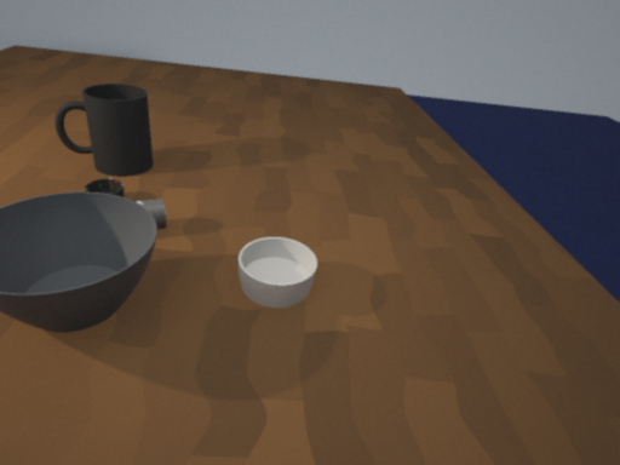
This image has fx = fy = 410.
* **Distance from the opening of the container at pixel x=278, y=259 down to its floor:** 0.023 meters
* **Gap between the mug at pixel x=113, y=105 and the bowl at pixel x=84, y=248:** 0.171 meters
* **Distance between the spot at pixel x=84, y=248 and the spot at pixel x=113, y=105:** 0.206 meters
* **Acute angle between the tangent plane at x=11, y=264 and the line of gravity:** 28 degrees
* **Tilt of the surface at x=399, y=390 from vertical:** 90 degrees
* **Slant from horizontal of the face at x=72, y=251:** 59 degrees
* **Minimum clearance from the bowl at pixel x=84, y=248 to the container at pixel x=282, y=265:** 0.076 meters
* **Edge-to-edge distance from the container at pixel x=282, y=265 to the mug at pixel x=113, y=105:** 0.245 meters
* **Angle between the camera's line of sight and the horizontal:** 33 degrees
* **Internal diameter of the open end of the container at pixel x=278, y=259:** 0.070 meters
